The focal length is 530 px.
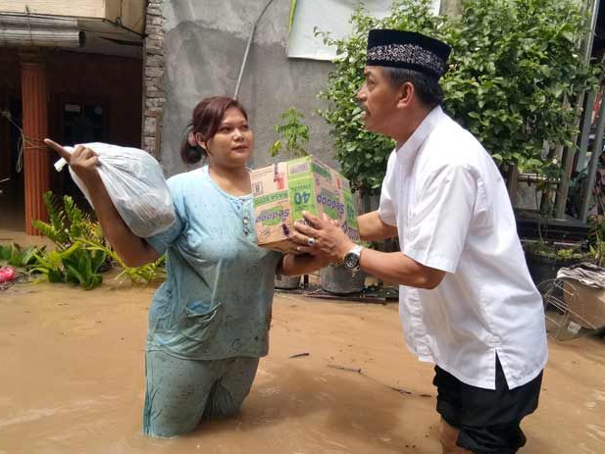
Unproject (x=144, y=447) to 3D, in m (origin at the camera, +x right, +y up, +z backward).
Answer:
(-0.75, -1.05, -2.50)

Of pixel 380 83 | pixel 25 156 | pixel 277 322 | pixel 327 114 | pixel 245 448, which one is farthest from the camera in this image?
pixel 25 156

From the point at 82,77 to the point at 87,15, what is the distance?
14.2 feet

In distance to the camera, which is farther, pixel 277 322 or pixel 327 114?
pixel 327 114

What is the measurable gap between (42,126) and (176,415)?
6.03 meters

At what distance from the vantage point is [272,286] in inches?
98.4

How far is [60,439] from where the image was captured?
106 inches

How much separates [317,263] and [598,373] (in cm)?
295

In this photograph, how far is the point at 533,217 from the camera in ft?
20.1

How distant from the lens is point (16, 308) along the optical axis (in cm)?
463

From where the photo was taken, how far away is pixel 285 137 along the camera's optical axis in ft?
21.8

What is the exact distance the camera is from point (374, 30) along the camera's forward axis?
2058 millimetres

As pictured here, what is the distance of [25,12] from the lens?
6097mm

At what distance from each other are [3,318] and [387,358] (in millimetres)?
3173

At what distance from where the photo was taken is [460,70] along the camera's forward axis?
191 inches

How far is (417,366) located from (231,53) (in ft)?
15.6

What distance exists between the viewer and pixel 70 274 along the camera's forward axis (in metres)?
5.26

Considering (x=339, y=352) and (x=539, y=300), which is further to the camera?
(x=339, y=352)

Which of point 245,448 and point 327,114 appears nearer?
point 245,448

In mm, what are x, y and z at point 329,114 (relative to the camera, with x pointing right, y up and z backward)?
(303, 1242, -5797)

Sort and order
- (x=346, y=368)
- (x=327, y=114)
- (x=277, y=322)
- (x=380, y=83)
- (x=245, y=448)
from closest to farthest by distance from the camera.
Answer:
1. (x=380, y=83)
2. (x=245, y=448)
3. (x=346, y=368)
4. (x=277, y=322)
5. (x=327, y=114)

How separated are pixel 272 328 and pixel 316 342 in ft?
1.42

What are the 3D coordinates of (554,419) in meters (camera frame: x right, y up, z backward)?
(1.54, -1.17, -3.21)
